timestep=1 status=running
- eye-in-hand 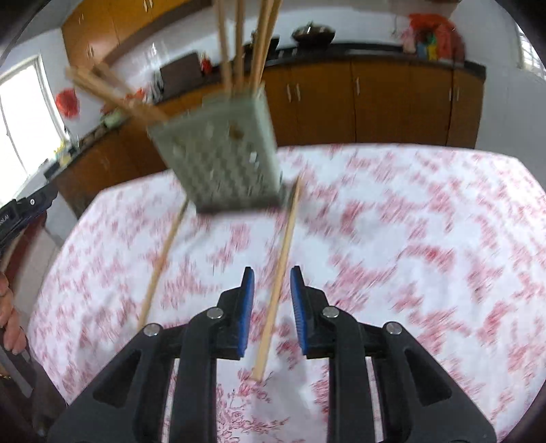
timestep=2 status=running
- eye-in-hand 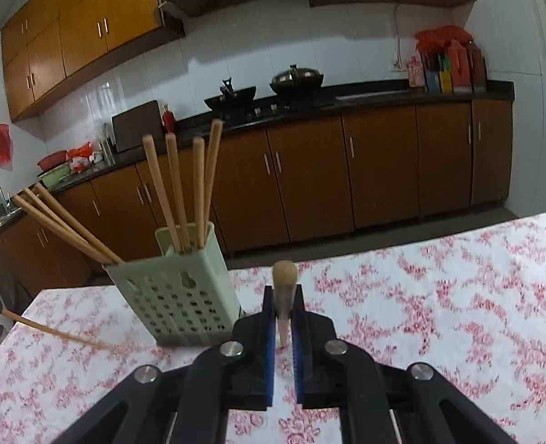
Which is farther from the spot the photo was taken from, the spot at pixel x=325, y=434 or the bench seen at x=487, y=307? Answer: The bench seen at x=487, y=307.
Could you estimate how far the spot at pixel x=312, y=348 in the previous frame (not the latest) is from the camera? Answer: 65mm.
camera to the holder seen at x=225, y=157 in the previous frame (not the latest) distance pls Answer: 216mm.
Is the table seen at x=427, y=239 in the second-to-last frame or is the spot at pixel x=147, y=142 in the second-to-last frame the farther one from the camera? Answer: The spot at pixel x=147, y=142 in the second-to-last frame.
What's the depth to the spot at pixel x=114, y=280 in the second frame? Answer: 275mm.
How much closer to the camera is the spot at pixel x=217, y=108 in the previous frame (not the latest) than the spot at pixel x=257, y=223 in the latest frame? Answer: 1383mm.
